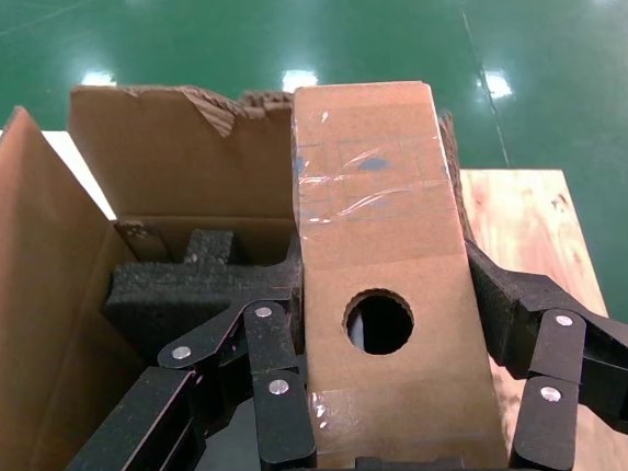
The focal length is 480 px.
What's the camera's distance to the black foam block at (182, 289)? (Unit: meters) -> 0.446m
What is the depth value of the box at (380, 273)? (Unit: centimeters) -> 13.9cm
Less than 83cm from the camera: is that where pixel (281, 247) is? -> yes
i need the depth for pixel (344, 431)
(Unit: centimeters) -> 12.1cm
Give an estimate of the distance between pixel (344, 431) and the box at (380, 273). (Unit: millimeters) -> 44mm
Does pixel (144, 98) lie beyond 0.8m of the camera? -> no
